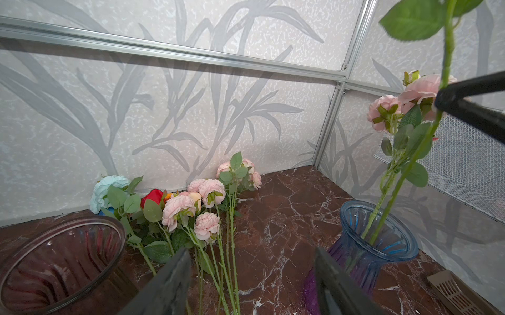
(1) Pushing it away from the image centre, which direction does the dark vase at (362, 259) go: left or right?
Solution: right
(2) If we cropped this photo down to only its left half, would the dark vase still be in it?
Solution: no
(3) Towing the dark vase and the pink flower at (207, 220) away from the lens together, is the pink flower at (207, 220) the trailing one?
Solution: no
